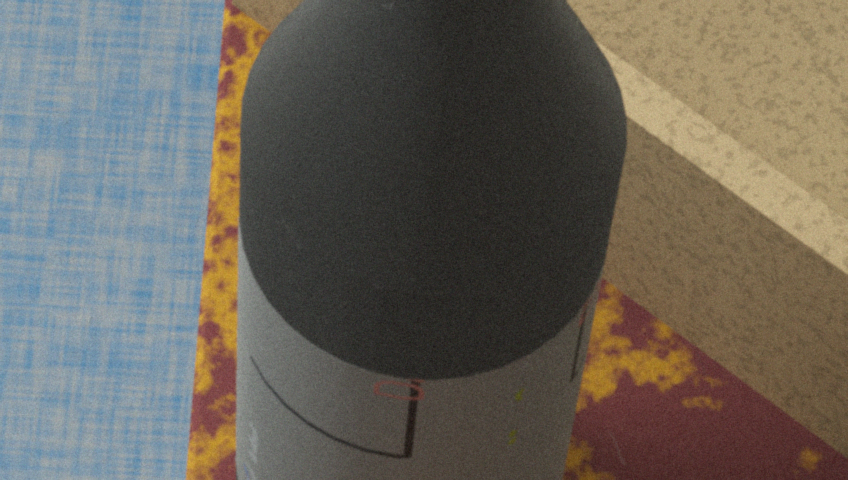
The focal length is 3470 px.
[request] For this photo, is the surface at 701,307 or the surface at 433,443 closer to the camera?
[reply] the surface at 433,443
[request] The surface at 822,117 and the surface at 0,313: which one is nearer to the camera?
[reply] the surface at 822,117
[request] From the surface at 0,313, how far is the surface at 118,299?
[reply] 62mm
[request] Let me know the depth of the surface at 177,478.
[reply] 1762mm
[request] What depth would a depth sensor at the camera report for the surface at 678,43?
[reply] 912mm
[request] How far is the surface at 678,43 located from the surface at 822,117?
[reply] 43mm
